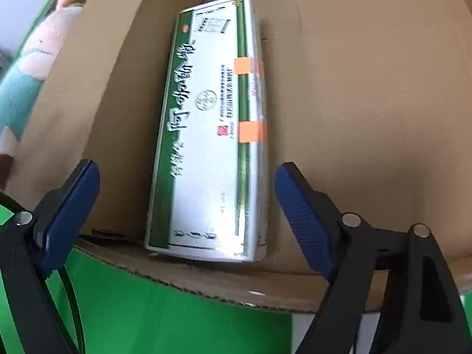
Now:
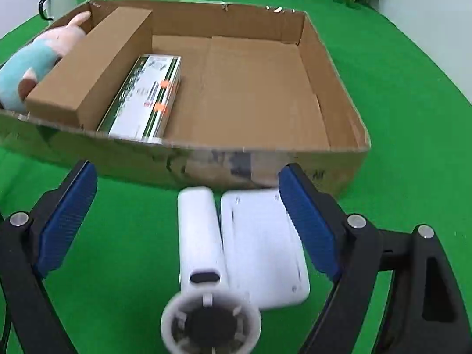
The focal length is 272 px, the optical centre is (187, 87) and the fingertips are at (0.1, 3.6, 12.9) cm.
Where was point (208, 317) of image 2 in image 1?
out of view
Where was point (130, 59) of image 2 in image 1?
[163, 25]
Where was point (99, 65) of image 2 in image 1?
[105, 64]
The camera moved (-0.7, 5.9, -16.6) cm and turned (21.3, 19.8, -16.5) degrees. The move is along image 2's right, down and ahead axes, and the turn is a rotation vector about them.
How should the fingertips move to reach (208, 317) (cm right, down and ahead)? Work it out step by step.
Same point in image 1: out of view, so can't triangulate
Depth ≈ 11.4 cm
Right of the camera ≈ 1.2 cm
Down from the camera ≈ 13.2 cm
From the fingertips = (right, down, depth) - fingertips = (1.2, 13.2, 11.4) - (0.1, 3.6, 12.9) = (1.1, 9.6, -1.5) cm
Between the fingers? no
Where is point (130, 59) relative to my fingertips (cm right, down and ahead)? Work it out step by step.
Same point in image 1: (163, 25)
Lens distortion: small
Without the rotation = (163, 25) rotated by (-21.3, -19.8, 16.5) degrees = (69, 107)
Disparity in x = 69 - 130 = -61 px
Pixels from centre = 69 - 187 = -118 px
Depth = (focal length × move right - pixels from centre × move ahead) / disparity = (272 × (-0.7) - (-118) × (-16.6)) / (-61) = (-190.4 - 1958.8) / (-61) = -2149.2 / (-61) = 35.2 cm
Right of the camera ≈ -7.5 cm
Down from the camera ≈ -3.8 cm
From the fingertips = (right, down, depth) - fingertips = (-7.5, -3.8, 35.2) - (0.1, 3.6, 12.9) = (-7.6, -7.4, 22.3) cm
Between the fingers? no
